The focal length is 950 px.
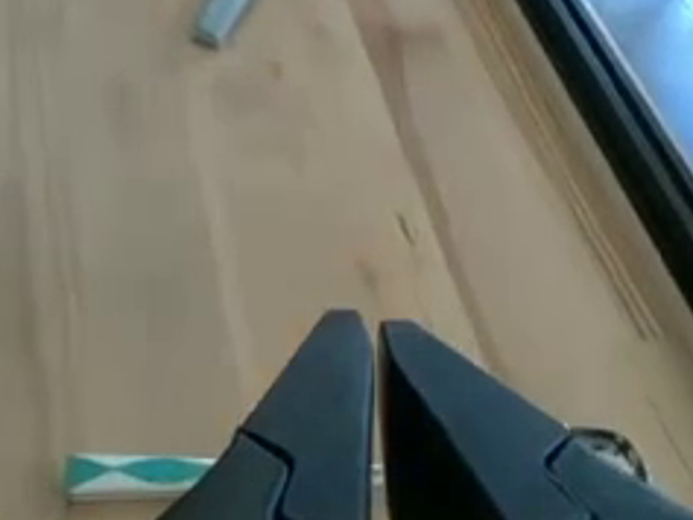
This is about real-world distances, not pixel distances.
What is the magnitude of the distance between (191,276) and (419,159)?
0.117 m

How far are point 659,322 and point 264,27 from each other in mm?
210

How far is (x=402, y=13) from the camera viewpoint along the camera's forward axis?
18.06 inches

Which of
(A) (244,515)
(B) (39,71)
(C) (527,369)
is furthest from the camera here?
(B) (39,71)

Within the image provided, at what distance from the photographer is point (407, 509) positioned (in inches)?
3.39

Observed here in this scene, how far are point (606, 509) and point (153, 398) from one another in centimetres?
24.5

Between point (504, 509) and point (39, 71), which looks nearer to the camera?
point (504, 509)

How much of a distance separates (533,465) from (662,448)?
0.285 m

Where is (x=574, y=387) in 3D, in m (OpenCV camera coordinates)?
(0.080, 0.044, 0.343)

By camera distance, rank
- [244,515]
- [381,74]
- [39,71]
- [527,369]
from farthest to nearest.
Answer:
1. [381,74]
2. [39,71]
3. [527,369]
4. [244,515]

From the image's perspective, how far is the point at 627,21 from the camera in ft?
7.130

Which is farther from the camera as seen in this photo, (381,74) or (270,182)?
(381,74)

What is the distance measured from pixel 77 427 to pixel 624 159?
0.261 meters

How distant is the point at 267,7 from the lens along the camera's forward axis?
0.434 meters

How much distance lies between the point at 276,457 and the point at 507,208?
330 mm

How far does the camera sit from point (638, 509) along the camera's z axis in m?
0.065

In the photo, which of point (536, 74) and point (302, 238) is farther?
point (536, 74)

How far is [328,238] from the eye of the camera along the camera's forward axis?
35.6 cm

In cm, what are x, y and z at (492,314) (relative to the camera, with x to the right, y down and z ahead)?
(5.3, 1.9, 35.3)

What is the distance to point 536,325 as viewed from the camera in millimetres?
356

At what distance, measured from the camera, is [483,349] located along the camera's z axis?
0.342m

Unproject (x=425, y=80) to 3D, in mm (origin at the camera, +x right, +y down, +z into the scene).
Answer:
(36, -82, 430)

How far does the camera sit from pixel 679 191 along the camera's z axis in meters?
0.400
